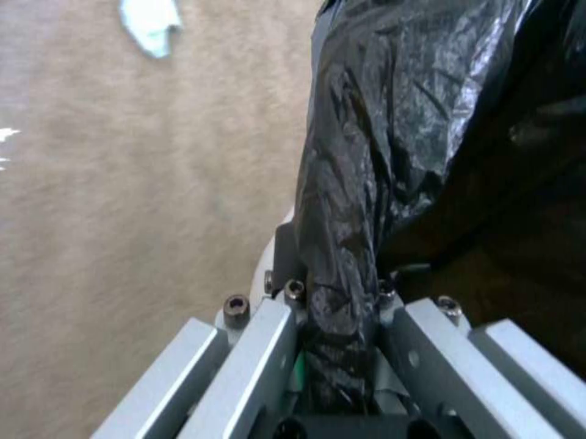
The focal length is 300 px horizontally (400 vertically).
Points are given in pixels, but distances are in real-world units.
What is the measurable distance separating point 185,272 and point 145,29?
0.26 meters

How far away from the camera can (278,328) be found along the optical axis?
3.49 inches

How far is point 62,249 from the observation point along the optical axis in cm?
31.7

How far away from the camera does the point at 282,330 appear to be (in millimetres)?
90

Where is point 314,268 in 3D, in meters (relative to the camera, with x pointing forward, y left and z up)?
(0.104, -0.007, -0.013)

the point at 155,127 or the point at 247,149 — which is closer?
the point at 155,127

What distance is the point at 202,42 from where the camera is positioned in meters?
0.48

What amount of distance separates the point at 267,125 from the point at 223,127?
79mm

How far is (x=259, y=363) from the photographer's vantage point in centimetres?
7.8

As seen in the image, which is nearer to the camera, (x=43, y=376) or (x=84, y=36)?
(x=43, y=376)

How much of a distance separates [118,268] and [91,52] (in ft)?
0.73

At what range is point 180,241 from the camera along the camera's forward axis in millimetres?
382

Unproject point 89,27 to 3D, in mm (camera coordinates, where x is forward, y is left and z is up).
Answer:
(394, 271, 191)

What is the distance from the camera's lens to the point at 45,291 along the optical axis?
0.987ft

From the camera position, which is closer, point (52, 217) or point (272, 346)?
point (272, 346)

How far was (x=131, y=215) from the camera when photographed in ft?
1.18

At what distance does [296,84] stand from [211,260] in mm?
307

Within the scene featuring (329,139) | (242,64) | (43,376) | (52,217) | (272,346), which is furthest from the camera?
(242,64)

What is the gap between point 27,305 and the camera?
0.29m

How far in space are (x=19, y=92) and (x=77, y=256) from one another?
0.519 ft

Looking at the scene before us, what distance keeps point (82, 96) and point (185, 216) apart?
6.56 inches

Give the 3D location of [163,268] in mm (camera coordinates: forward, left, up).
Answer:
(363, 157, -46)

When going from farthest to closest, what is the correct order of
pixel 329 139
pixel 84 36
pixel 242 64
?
1. pixel 242 64
2. pixel 84 36
3. pixel 329 139
